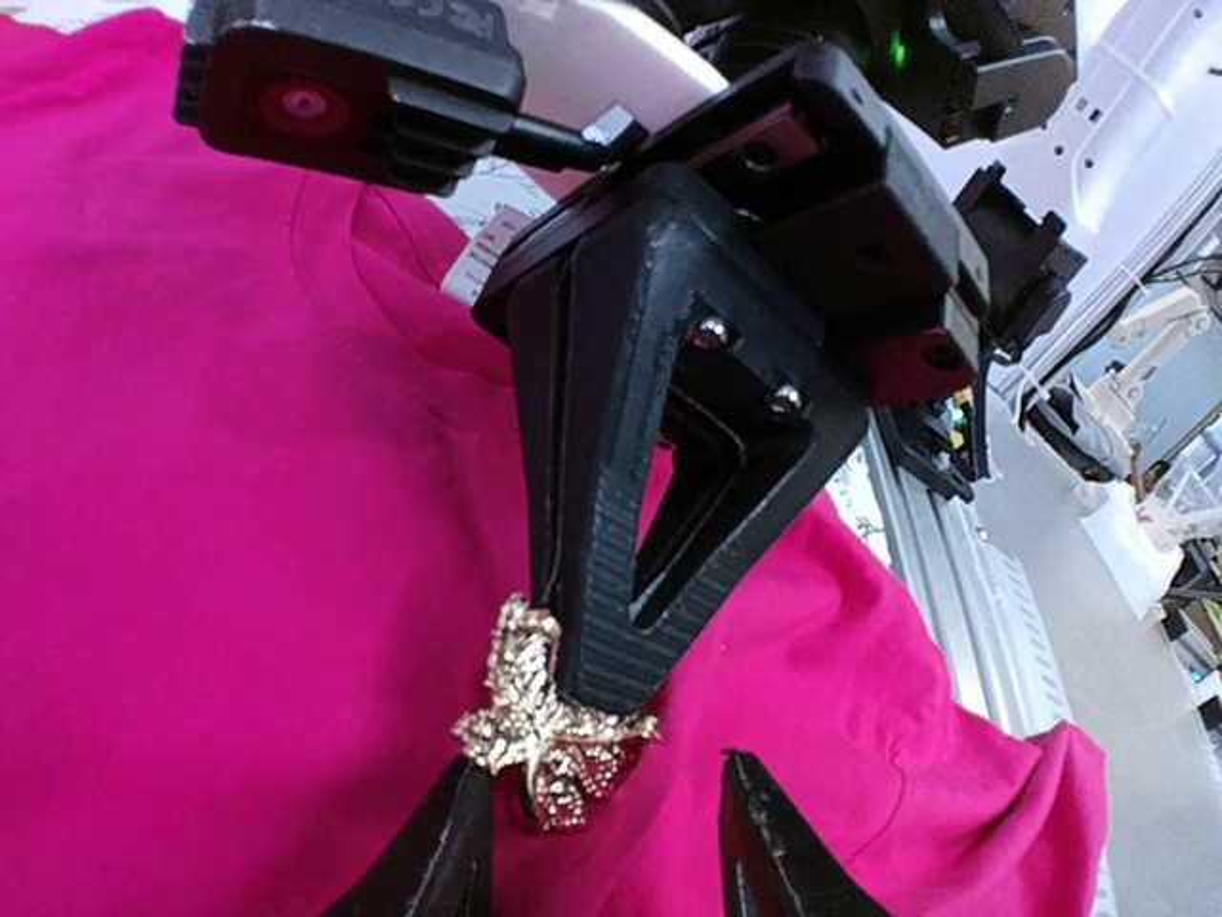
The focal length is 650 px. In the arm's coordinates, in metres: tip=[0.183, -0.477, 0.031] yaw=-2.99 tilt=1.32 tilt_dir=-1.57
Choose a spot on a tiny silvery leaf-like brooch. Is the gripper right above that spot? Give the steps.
Tiny silvery leaf-like brooch: pixel (575, 749)
Going straight down, the gripper lands at: (598, 784)
Error right in the picture ~ -0.005 m
Error up in the picture ~ 0.004 m
Picture right, in the arm's axes = (cos(yaw), sin(yaw)) = (cos(-2.99), sin(-2.99)) = (-0.989, -0.151)
Picture up, in the arm's axes = (-sin(yaw), cos(yaw)) = (0.151, -0.989)
Move = error right * picture right + error up * picture up = -0.005 * (-0.989, -0.151) + 0.004 * (0.151, -0.989) = (0.006, -0.003) m
New position = tip + move = (0.183, -0.477) + (0.006, -0.003) = (0.189, -0.480) m
Distance to move = sqrt(0.006**2 + (-0.003)**2) = 0.007 m
Lined up (within 0.02 m)? 0.007 < 0.02, so yes
